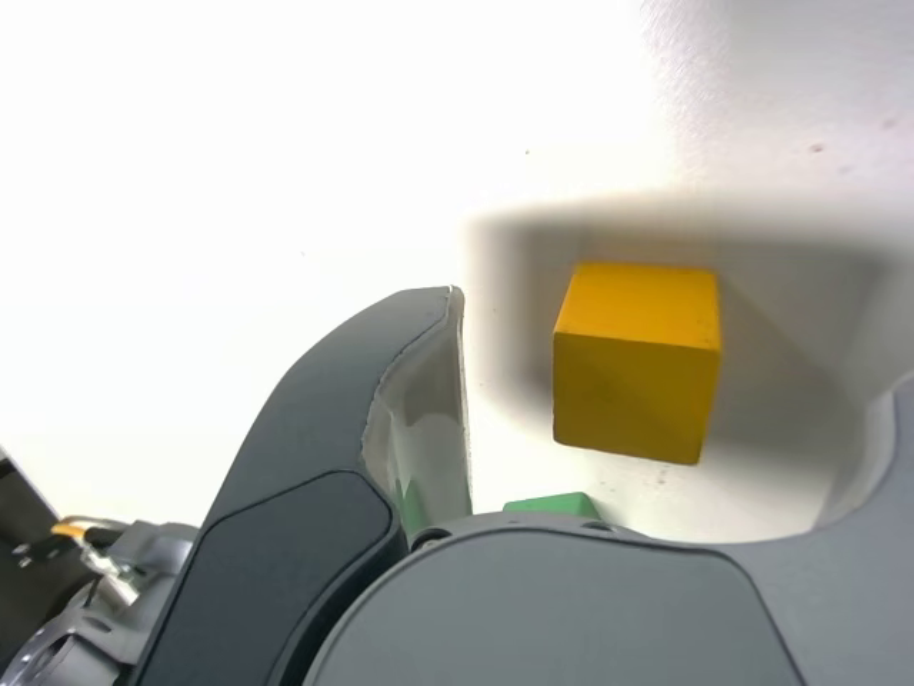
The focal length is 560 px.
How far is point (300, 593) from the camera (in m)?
0.061
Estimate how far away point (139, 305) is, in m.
0.258
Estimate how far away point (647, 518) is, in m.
0.228
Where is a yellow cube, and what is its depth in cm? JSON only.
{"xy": [636, 342], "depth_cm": 13.7}
